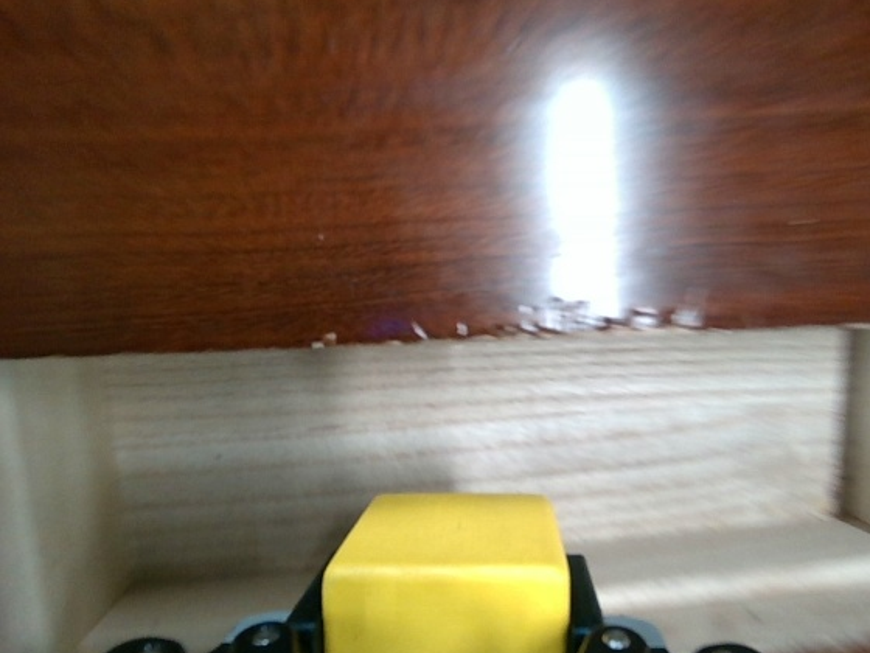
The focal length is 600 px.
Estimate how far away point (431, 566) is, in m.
0.126
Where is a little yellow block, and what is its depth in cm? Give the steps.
Location: (446, 586)
Edge pixels: (323, 616), (567, 616)
Span in pixels = 567 − 323 = 244 px
True span ≈ 5.1 cm
Depth = focal length × true span ÷ span in pixels = 600 × 5.1 ÷ 244 = 12.5 cm
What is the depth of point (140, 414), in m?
0.218
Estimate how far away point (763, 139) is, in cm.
15.1
